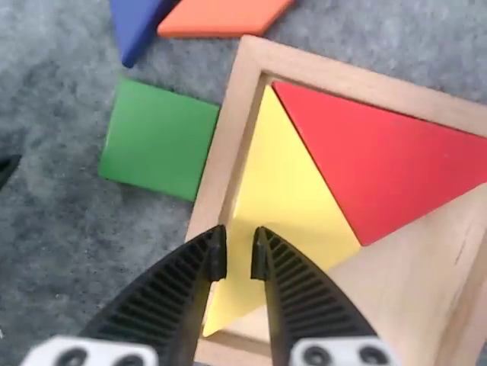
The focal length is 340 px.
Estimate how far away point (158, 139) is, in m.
0.121
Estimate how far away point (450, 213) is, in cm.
13.3
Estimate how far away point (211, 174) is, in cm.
12.3
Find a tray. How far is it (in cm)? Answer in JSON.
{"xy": [227, 146], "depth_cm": 12.2}
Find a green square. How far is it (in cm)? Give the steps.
Pixel: (160, 137)
Edge pixels: (108, 126), (207, 154)
Size in pixels = √((207 − 108)² + (154 − 126)²) = 103 px
Physical size ≈ 3.5 cm
Distance = focal length × physical size / size in pixels = 340 × 3.5 / 103 = 11.6 cm
